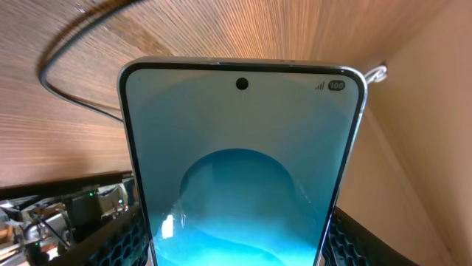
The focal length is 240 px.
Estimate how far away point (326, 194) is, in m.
0.082
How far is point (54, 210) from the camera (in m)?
0.451
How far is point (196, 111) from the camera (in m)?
0.070
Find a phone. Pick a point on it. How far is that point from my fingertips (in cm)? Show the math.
Where the fingertips would meet: at (234, 218), depth ≈ 9.5 cm
Phone: at (241, 125), depth ≈ 7.2 cm
Forward = object depth - fingertip depth = 7.2 - 9.5 = -2.3 cm
Right of the fingertips ≈ 0.2 cm
Down from the fingertips ≈ -3.6 cm
Distance = √(forward² + right² + down²) = √((-2.3)² + 0.2² + (-3.6)²) = 4.3 cm
